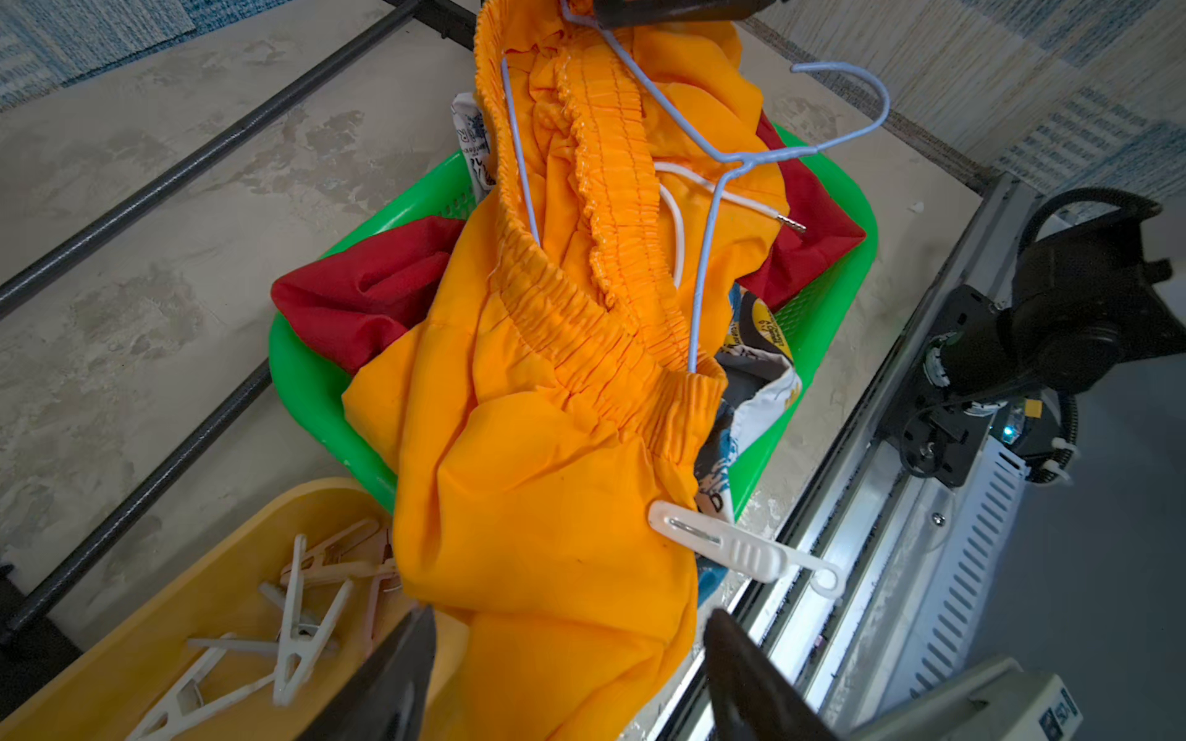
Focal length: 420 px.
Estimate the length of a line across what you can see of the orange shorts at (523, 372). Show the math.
Actual span ≈ 15.4 cm
Edges: (390, 345), (714, 412)
Span in pixels = √((714 − 390)² + (412 − 345)²) = 331 px
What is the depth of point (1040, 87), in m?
0.425
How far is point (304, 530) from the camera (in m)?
0.240
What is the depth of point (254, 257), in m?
0.323
